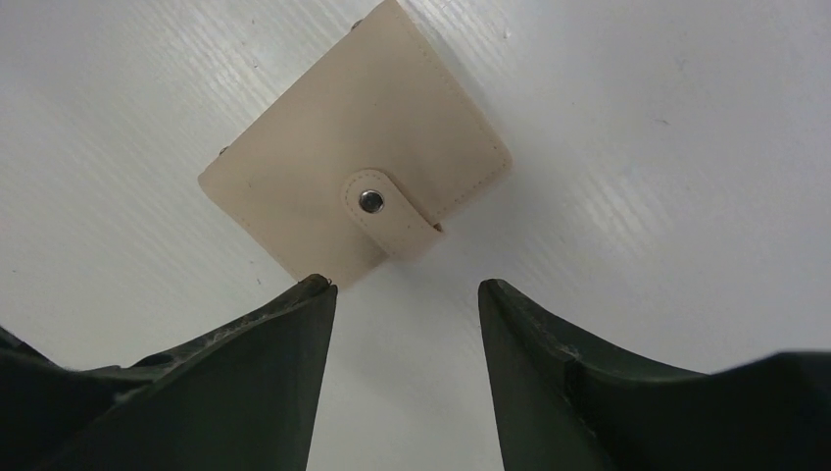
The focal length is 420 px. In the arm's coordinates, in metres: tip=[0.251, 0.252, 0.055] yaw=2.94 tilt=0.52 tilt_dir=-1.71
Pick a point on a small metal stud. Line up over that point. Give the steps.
Small metal stud: pixel (370, 202)
Going straight down, the gripper lands at: (408, 250)
Error right in the image ≈ -0.015 m
Error up in the image ≈ 0.022 m
Image right, in the arm's axes = (cos(yaw), sin(yaw)) = (cos(2.94), sin(2.94)) = (-0.980, 0.200)
Image up, in the arm's axes = (-sin(yaw), cos(yaw)) = (-0.200, -0.980)
Move = error right × image right + error up × image up = -0.015 × (-0.980, 0.200) + 0.022 × (-0.200, -0.980) = (0.010, -0.025) m
New position = tip + move = (0.251, 0.252) + (0.010, -0.025) = (0.261, 0.227) m
Length of the move = √(0.010² + (-0.025)²) = 0.027 m
Lined up to begin with (within 0.02 m)? 0.027 ≥ 0.02, so no
